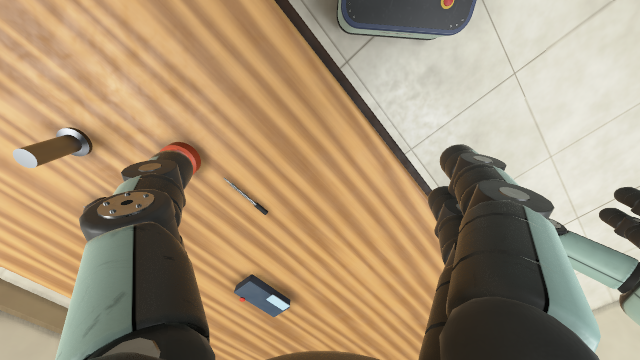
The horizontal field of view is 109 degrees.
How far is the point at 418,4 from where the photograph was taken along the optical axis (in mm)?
822

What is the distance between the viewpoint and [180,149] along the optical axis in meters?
0.463

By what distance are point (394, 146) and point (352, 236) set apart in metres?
0.254

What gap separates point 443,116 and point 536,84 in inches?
18.82

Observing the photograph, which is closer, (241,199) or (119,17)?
(119,17)

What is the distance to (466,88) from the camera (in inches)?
47.24

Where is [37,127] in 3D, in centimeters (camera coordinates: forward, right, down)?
(46.2, -56.9, -10.6)

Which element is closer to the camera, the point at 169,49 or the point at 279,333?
the point at 169,49

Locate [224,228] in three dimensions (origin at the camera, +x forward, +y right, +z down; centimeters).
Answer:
(58.7, -24.4, 12.4)

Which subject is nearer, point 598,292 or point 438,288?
point 438,288

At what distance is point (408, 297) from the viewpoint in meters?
0.724

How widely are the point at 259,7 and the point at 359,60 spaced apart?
86.1 cm

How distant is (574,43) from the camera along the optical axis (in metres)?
1.116

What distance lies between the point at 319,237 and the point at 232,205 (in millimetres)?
234

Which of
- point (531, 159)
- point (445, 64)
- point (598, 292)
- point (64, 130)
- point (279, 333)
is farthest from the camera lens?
point (598, 292)

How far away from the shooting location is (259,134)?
478 mm

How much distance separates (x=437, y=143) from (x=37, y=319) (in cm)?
317.2

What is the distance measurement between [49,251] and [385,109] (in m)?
1.369

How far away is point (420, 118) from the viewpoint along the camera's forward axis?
126.6 cm

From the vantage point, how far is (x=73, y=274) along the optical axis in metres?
0.650

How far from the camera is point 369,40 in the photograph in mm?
1093

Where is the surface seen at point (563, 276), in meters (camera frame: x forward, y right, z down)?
(0.051, 0.054, 0.021)

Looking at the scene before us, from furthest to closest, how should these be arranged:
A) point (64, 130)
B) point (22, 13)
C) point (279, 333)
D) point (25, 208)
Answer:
point (279, 333) > point (25, 208) > point (64, 130) > point (22, 13)
